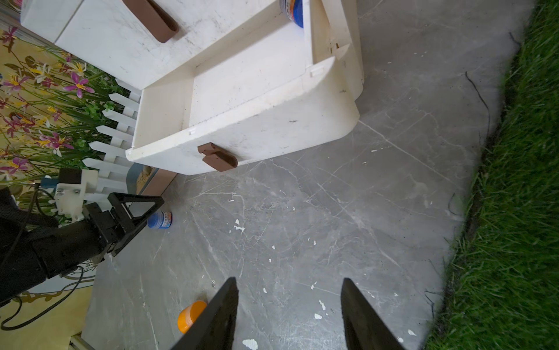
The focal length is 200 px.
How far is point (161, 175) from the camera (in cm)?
41.1
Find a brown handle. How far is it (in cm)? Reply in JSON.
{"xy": [220, 159], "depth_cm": 19.7}
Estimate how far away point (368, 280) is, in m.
0.215
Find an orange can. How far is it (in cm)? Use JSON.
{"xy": [185, 314], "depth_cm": 28.5}
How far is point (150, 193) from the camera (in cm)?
42.8
